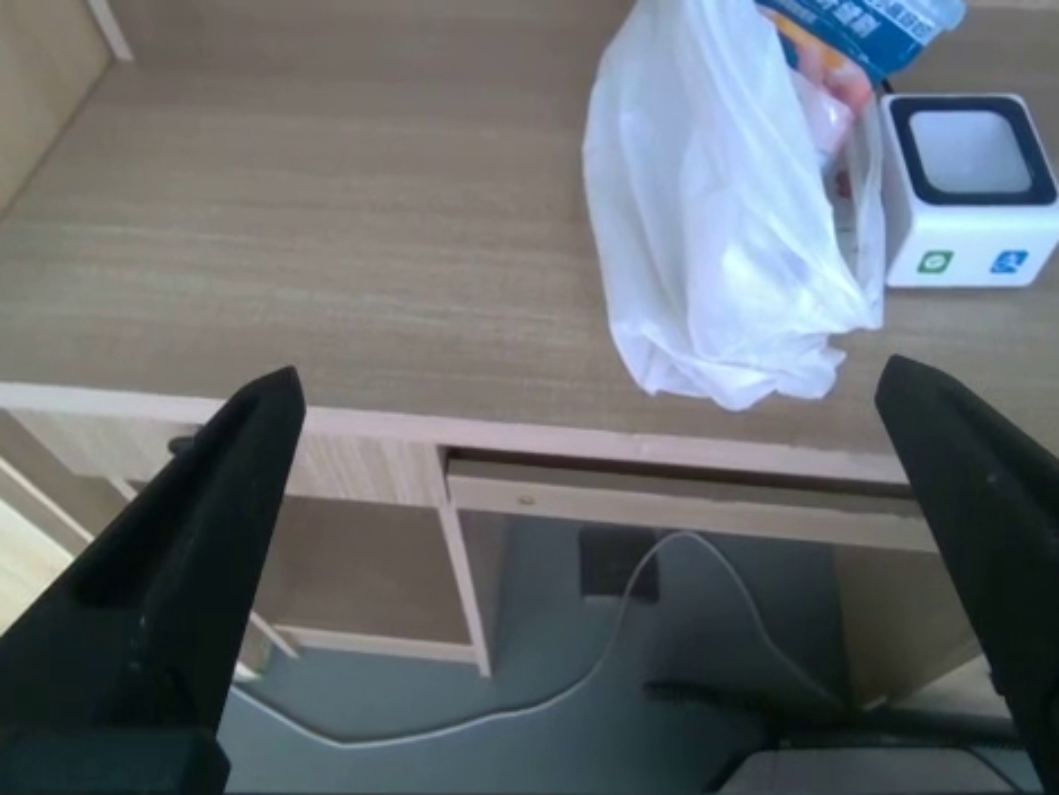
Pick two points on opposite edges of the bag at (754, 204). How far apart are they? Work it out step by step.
True size ≈ 16.2 cm
Edges: (589, 204), (879, 204)
Apparent size = 879 − 589 = 290 px
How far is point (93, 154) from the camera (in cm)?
51.8
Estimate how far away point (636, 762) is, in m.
0.930
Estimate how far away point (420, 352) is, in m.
0.420
